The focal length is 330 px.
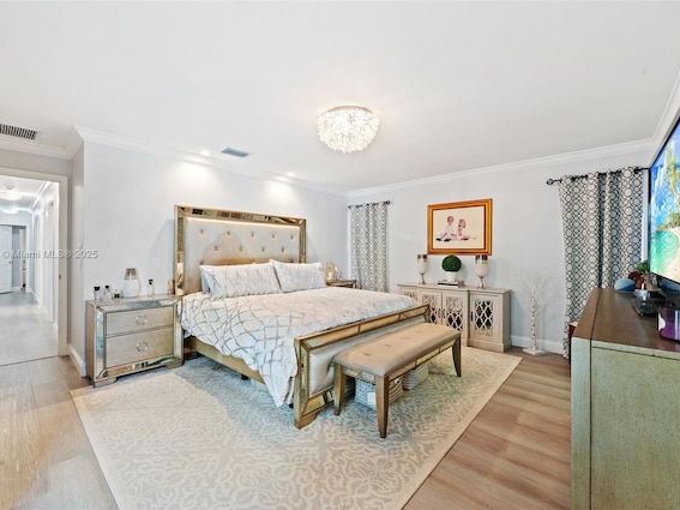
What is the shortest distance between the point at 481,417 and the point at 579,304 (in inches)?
91.4

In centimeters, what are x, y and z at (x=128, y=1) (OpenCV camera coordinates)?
(-103, -123, 155)

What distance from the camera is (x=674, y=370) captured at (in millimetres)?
1078

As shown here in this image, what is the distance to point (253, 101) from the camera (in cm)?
259

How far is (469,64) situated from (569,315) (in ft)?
10.8

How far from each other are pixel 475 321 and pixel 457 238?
4.15ft

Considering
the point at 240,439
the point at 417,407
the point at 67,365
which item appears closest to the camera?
the point at 240,439

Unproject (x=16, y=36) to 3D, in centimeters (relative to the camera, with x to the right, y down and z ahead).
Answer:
(-183, -123, 177)

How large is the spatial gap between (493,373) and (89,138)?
4.76 m

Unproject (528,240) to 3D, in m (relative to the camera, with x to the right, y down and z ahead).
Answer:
(2.48, -0.19, 4.43)

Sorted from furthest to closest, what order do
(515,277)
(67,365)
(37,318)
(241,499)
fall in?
(37,318), (515,277), (67,365), (241,499)

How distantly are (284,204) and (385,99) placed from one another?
2.88 m

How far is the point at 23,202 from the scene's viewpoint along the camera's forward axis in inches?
289

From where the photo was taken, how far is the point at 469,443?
2233 mm

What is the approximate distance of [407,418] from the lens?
8.26 feet

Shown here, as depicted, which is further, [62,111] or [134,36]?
[62,111]

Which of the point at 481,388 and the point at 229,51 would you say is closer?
the point at 229,51

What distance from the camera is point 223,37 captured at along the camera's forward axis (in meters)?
1.82

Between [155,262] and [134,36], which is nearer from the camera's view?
[134,36]

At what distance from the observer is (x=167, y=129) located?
10.3ft

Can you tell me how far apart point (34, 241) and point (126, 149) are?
23.8 ft

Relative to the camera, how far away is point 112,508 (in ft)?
5.25

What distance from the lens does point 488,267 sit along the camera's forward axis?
471 centimetres
